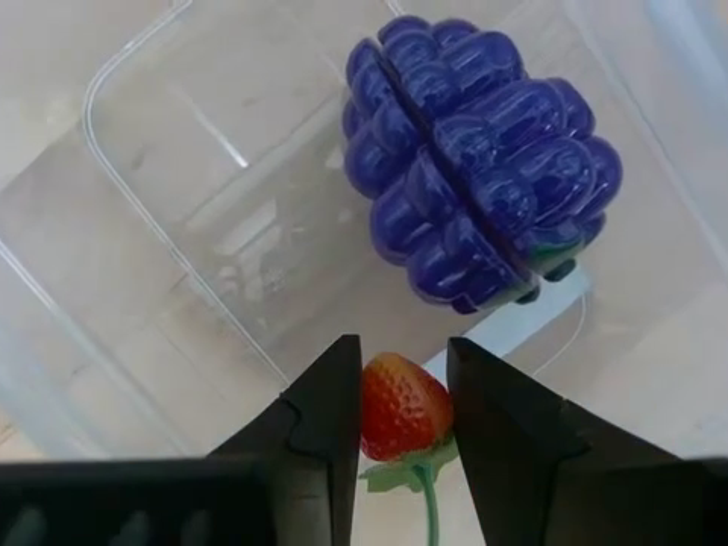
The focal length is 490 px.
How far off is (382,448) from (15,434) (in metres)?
0.103

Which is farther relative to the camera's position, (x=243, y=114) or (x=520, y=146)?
(x=243, y=114)

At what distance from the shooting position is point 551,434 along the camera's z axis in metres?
0.063

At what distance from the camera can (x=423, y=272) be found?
0.298 feet

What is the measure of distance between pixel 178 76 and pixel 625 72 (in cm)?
11.5

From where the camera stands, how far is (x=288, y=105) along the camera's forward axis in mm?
123

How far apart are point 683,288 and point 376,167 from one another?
10.1cm

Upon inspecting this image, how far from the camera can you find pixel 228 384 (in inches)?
5.16

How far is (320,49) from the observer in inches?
4.82

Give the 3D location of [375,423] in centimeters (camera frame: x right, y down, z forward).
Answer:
(0.2, 2.9, 9.3)

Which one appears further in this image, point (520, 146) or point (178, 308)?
point (178, 308)

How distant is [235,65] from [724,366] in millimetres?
159

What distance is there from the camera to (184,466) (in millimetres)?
35

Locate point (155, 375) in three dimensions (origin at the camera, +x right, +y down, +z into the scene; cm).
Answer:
(-5.5, 2.7, 12.9)

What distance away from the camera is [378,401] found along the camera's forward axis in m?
0.094

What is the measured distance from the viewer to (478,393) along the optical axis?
8.4 centimetres

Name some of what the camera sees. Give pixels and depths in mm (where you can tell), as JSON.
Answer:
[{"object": "blue-purple berry", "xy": [484, 152], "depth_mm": 81}, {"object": "clear tupperware", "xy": [137, 91]}, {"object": "small red strawberry", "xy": [407, 408], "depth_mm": 93}, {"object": "green stem", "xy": [426, 483]}]

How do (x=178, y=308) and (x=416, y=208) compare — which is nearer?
(x=416, y=208)
